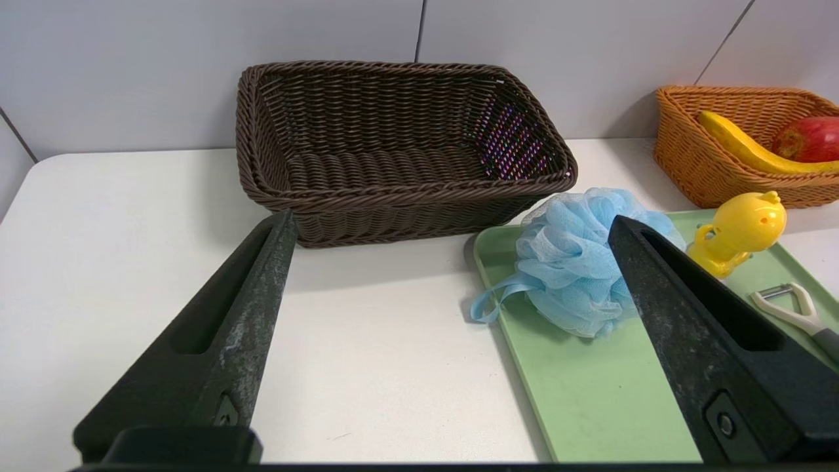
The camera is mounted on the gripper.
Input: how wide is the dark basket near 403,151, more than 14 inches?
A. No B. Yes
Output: A
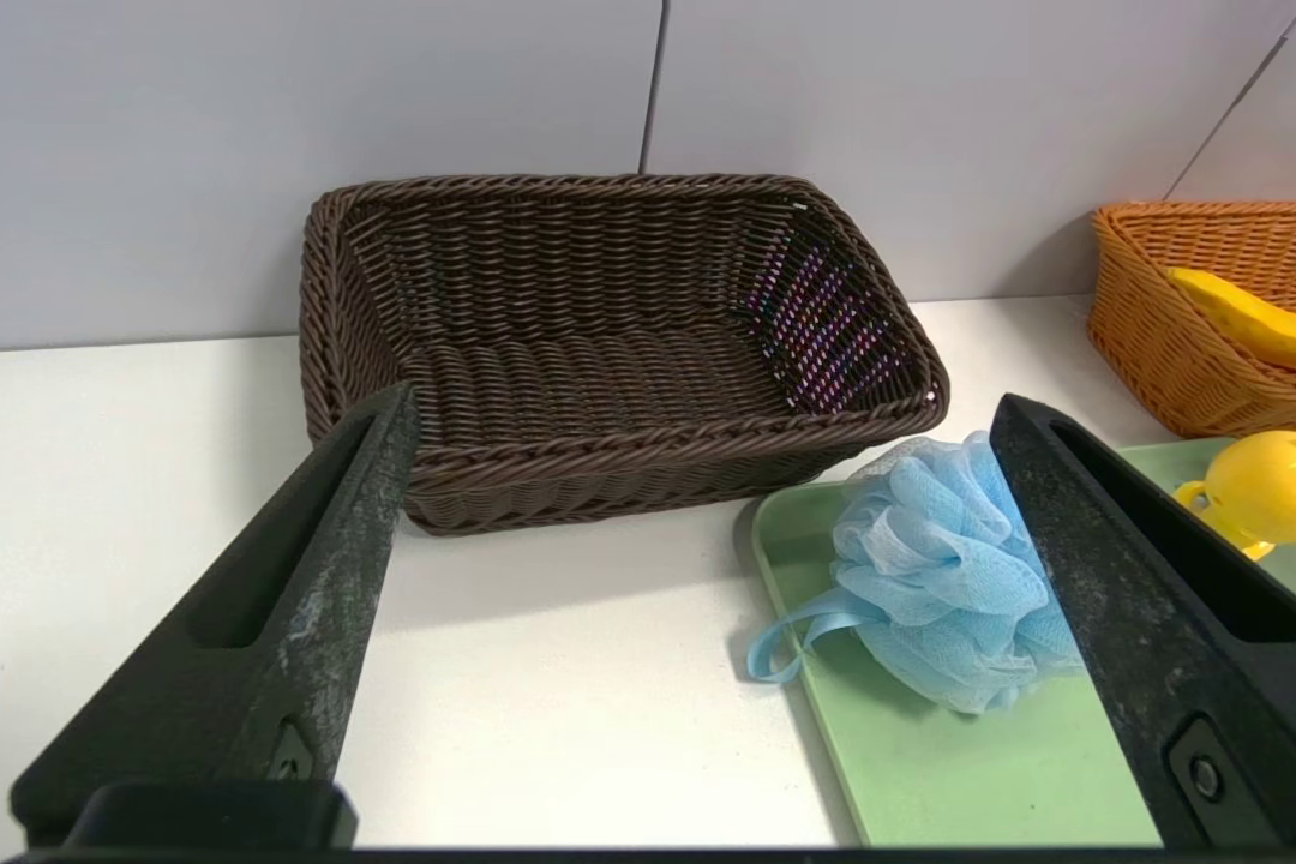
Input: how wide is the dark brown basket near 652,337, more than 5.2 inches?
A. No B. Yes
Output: B
